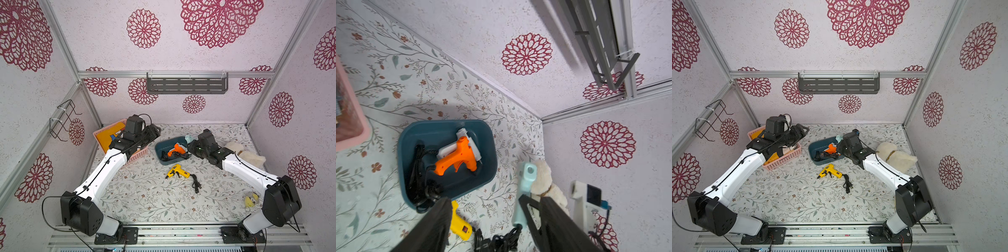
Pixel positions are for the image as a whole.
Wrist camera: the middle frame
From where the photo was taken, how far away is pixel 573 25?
29.3 cm

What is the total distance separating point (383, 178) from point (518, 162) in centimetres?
42.7

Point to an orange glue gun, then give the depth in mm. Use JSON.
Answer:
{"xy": [457, 158], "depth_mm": 348}

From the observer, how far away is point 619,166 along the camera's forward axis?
2.082 ft

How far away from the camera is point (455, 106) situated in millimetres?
416

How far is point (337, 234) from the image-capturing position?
8.37 inches

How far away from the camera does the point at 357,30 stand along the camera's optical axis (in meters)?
0.276

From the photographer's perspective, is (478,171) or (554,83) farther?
(554,83)

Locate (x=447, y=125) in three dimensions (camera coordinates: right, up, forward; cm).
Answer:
(-14.2, 0.0, 34.9)

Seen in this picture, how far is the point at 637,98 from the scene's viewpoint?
64.7 centimetres

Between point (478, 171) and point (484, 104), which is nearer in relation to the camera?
point (478, 171)

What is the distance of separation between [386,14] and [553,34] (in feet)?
1.398

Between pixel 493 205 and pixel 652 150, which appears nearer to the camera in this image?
pixel 493 205

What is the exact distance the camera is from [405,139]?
295 millimetres

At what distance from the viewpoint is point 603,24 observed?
337 mm

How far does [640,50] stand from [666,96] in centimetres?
30.2

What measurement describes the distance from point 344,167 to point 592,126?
890 millimetres

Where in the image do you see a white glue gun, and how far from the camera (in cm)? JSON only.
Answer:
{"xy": [464, 135], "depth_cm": 39.4}

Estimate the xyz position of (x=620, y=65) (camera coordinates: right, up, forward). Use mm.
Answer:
(380, 185, 474)
